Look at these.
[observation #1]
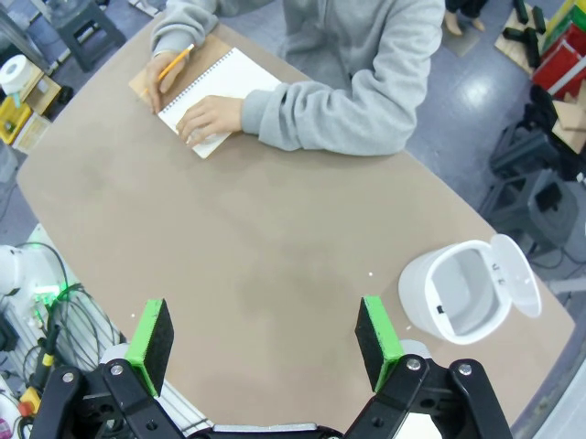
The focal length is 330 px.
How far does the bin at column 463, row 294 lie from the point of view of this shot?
About 52.3 cm.
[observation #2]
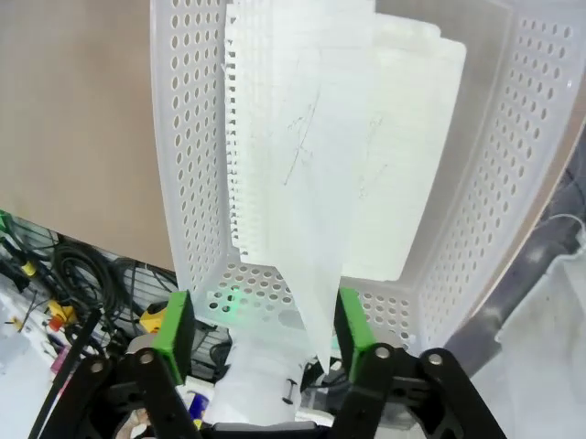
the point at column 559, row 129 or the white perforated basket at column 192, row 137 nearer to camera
I'd say the point at column 559, row 129.
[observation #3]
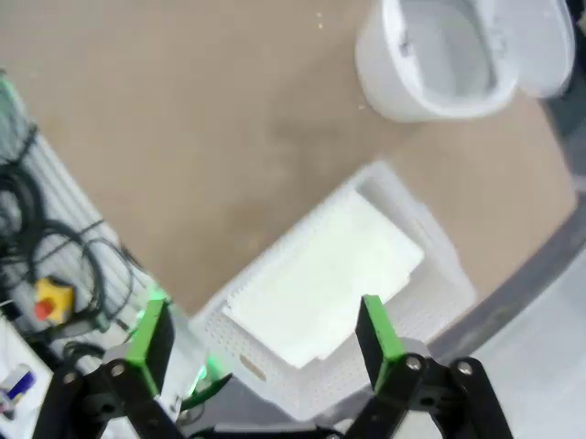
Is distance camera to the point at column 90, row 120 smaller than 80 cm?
Yes
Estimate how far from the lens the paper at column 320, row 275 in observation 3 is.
Maybe 43.4 cm.
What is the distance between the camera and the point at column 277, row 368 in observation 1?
About 52.1 cm from the camera.
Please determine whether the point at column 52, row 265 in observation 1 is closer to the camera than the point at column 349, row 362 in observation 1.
No
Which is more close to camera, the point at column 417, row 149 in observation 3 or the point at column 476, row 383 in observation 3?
It looks like the point at column 476, row 383 in observation 3 is nearer.
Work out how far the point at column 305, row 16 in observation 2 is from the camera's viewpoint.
Maybe 18.2 cm.
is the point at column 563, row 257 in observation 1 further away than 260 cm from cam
No
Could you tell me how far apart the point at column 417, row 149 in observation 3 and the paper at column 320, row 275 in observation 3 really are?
~20.6 cm
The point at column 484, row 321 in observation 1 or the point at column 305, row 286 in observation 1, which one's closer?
The point at column 484, row 321 in observation 1.
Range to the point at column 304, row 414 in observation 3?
About 41.7 cm.
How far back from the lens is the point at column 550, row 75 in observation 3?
That's 18.0 cm.
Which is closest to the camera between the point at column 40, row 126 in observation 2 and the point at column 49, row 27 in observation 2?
The point at column 49, row 27 in observation 2 is closer to the camera.
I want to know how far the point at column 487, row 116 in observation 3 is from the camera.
37.8 cm.
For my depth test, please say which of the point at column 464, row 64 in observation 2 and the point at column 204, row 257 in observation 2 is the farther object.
It's the point at column 204, row 257 in observation 2.
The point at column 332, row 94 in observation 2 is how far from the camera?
Somewhere near 20.7 cm.
